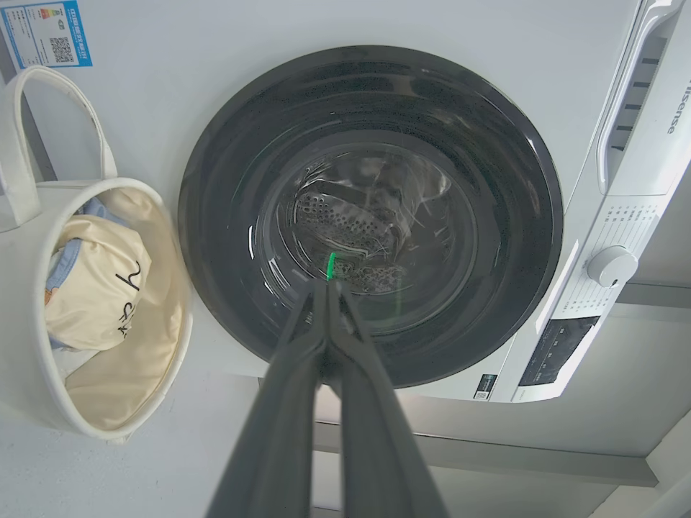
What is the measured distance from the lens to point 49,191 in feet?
1.063

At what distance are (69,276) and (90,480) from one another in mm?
533

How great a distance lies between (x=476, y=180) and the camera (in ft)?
1.419

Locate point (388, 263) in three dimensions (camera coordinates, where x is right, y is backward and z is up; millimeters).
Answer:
(64, -549, -9)

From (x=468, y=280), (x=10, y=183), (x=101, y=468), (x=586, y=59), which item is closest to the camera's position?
(x=10, y=183)

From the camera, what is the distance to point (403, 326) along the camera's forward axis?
55.7cm

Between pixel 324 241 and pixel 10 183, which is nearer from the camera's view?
pixel 10 183

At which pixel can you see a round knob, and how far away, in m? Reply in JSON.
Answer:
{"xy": [611, 267], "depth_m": 0.476}

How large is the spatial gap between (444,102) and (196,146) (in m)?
0.280

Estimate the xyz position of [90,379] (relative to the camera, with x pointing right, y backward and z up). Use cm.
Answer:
(-35.0, -46.9, -16.6)

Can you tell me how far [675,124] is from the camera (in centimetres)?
39.4

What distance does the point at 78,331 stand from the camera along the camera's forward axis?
14.94 inches

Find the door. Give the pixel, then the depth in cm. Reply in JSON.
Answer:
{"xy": [373, 216], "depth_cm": 51.4}

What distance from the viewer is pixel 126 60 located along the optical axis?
38.2 centimetres

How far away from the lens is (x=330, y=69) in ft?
1.146

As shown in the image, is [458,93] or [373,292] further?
[373,292]

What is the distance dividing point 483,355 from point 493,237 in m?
0.179

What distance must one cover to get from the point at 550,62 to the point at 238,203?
38.1 centimetres

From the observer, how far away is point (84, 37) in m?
0.372
